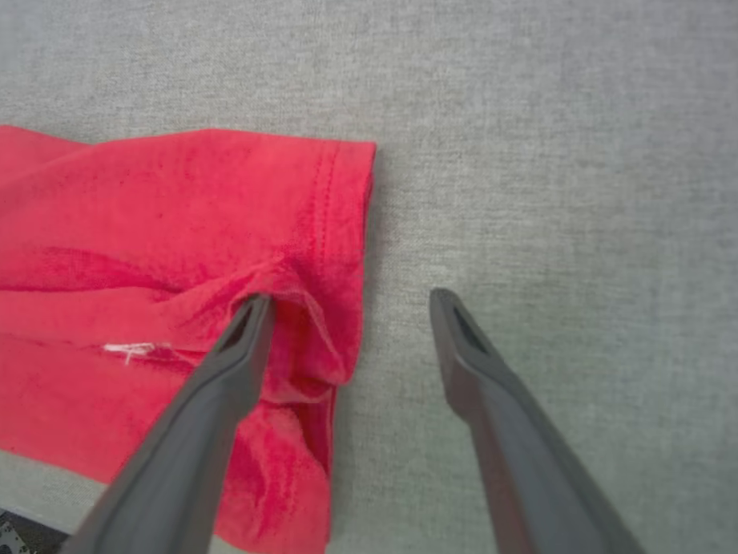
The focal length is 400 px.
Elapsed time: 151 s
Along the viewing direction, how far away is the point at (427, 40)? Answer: 13.4cm
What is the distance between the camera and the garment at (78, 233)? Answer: 14.1cm
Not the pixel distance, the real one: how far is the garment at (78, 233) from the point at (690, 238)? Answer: 20.7cm
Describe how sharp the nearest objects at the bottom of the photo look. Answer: Blurry and out of focus
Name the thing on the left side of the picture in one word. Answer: Cloth
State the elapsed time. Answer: The elapsed time is 151 seconds.
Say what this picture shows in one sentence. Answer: Two grey gripper fingers reach over a crumpled red piece of fabric with a stitched hem, lying on a grey woven-looking surface.
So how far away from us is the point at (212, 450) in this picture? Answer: 6.6cm
